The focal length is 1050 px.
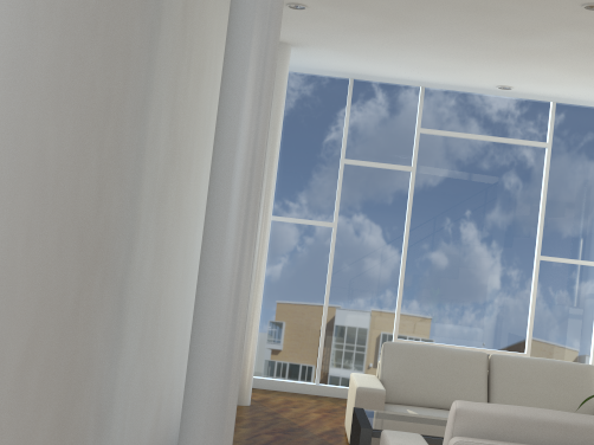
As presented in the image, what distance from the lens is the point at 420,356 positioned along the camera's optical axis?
6.18 metres

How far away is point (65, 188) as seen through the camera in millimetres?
1943

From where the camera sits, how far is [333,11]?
594 centimetres

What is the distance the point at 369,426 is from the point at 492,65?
124 inches

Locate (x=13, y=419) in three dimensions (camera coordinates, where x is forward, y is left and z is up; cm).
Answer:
(175, 47, -33)

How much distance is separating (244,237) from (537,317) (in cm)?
556

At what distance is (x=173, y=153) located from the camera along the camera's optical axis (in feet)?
11.8

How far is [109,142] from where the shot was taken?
2343 millimetres

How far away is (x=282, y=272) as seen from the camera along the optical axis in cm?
794

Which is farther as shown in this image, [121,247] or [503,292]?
[503,292]

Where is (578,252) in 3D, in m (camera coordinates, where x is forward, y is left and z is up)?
(7.99, -2.14, -0.23)

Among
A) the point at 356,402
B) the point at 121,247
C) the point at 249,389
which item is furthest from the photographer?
the point at 249,389

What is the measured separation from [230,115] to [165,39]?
0.40 m

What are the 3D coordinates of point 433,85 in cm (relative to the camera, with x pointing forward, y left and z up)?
(788, -103, 103)

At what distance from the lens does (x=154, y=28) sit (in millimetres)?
2821

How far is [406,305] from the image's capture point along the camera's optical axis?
795 centimetres

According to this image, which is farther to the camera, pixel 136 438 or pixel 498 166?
pixel 498 166

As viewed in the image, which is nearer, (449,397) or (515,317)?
(449,397)

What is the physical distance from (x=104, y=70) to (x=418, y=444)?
2.21m

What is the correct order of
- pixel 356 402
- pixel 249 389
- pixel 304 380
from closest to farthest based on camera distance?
pixel 356 402 < pixel 249 389 < pixel 304 380

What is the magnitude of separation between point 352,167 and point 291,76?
835 mm

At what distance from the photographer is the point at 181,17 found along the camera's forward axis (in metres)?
3.38

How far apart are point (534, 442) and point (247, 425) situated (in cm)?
280
